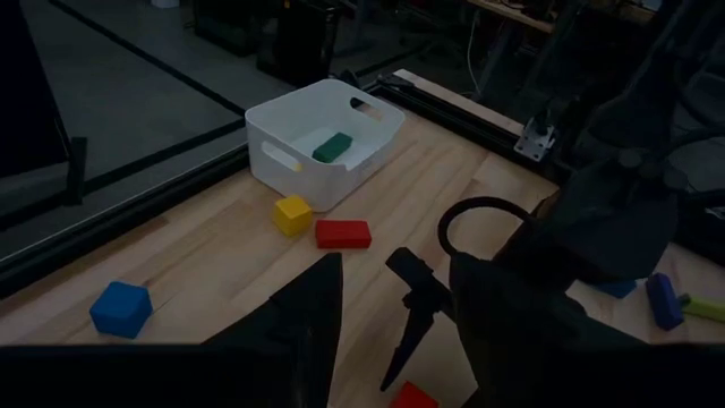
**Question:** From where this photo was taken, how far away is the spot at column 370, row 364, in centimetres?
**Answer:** 32.4

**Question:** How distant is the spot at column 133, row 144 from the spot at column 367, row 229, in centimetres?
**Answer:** 176.2

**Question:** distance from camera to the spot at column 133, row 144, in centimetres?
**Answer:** 174.7

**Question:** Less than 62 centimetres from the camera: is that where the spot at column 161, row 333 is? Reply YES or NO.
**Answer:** YES

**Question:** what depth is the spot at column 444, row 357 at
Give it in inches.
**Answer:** 13.6

